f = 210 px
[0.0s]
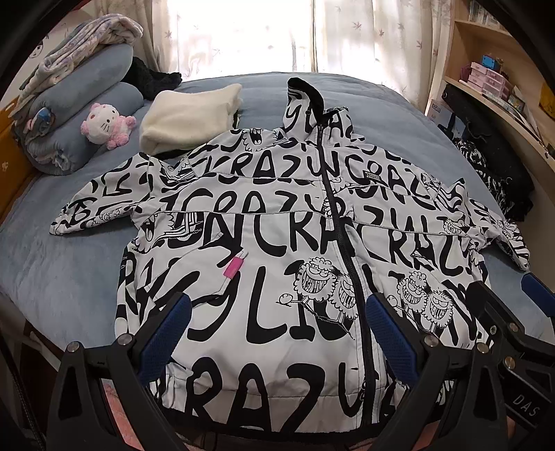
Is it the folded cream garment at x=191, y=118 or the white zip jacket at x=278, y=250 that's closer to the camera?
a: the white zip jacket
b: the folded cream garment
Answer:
a
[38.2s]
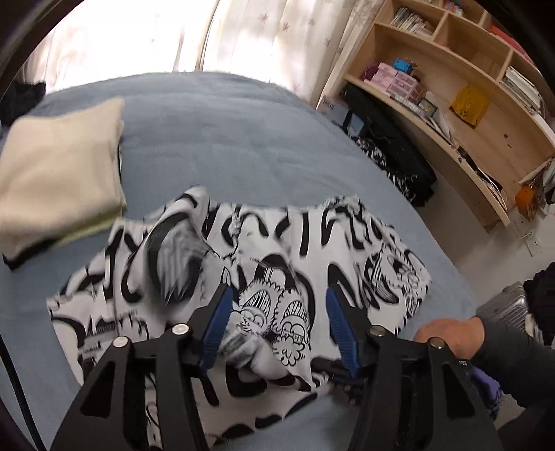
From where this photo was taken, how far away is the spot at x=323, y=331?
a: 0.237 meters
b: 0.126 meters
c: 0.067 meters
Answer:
a
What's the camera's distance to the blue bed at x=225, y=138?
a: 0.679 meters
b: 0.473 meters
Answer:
b
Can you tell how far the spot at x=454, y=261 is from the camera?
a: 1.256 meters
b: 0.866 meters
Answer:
b
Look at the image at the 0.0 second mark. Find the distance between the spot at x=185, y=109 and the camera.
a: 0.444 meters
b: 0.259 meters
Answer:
a
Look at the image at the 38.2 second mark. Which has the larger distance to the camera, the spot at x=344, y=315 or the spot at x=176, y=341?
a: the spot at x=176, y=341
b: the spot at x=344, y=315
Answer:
b
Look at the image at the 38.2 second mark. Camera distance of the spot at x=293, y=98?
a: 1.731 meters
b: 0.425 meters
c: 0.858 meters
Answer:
c
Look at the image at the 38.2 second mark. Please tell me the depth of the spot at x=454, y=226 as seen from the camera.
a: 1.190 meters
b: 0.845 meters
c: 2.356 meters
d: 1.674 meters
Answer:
b
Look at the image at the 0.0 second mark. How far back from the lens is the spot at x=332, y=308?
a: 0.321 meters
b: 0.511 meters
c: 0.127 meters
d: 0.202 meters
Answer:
d
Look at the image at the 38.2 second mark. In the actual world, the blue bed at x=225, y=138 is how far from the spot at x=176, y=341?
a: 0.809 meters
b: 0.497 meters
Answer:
b
